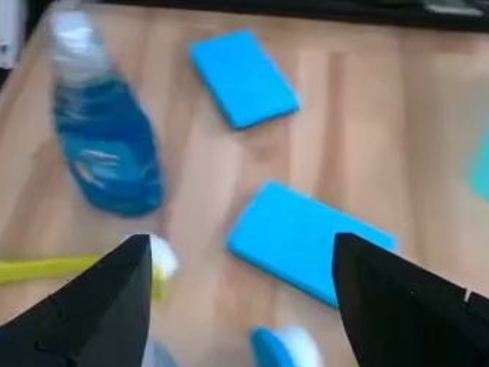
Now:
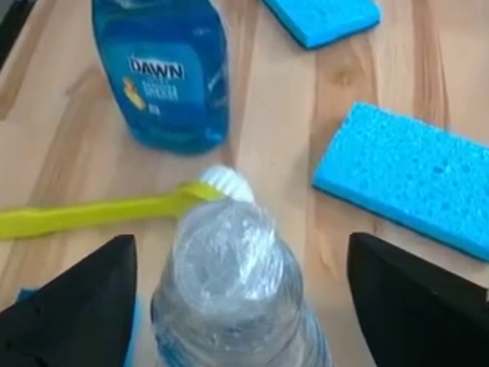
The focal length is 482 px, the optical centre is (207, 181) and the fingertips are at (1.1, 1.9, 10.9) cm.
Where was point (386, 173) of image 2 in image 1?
[283, 241]
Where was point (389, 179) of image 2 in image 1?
[285, 247]
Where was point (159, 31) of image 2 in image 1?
[102, 133]
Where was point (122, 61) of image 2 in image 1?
[75, 149]
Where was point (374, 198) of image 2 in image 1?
[272, 263]
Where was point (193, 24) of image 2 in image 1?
[128, 129]
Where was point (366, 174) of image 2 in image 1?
[267, 242]
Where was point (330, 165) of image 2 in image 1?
[241, 233]
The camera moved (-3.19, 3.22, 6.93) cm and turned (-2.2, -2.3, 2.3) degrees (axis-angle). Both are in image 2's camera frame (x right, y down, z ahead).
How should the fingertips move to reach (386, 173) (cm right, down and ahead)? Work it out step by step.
Match in image 1: (283, 241)
Lens distortion: small
Corrected for the turn = (283, 241) rotated by (2.2, 2.3, -2.3) degrees = (305, 219)
Disparity in x = 305 - 386 = -81 px
Pixels from centre = 305 - 207 = 98 px
Depth = (focal length * move right - pixels from centre * move ahead) / disparity = (482 * (-3.19) - 98 * 6.93) / (-81) = (-1537.58 - 679.14) / (-81) = -2216.72 / (-81) = 27.4 cm
Right of the camera = (x - centre x) * depth / focal length = (386 - 207) * 27.4 / 482 = 10.2 cm
Down from the camera = (y - centre y) * depth / focal length = (173 - 181) * 27.4 / 482 = -0.5 cm
From the fingertips = (right, down, depth) - fingertips = (10.2, -0.5, 27.4) - (1.1, 1.9, 10.9) = (9.1, -2.4, 16.5) cm
Between the fingers? no
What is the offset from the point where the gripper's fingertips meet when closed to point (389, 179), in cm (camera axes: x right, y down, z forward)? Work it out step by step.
Match in image 1: (285, 247)
Lens distortion: small
Corrected for the turn = (285, 247) rotated by (2.2, 2.3, -2.3) degrees = (307, 225)
Disparity in x = 307 - 389 = -82 px
Pixels from centre = 307 - 207 = 100 px
Depth = (focal length * move right - pixels from centre * move ahead) / disparity = (482 * (-3.19) - 100 * 6.93) / (-82) = (-1537.58 - 693) / (-82) = -2230.58 / (-82) = 27.2 cm
Right of the camera = (x - centre x) * depth / focal length = (389 - 207) * 27.2 / 482 = 10.3 cm
Down from the camera = (y - centre y) * depth / focal length = (179 - 181) * 27.2 / 482 = -0.1 cm
From the fingertips = (right, down, depth) - fingertips = (10.3, -0.1, 27.2) - (1.1, 1.9, 10.9) = (9.2, -2.0, 16.3) cm
Between the fingers? no
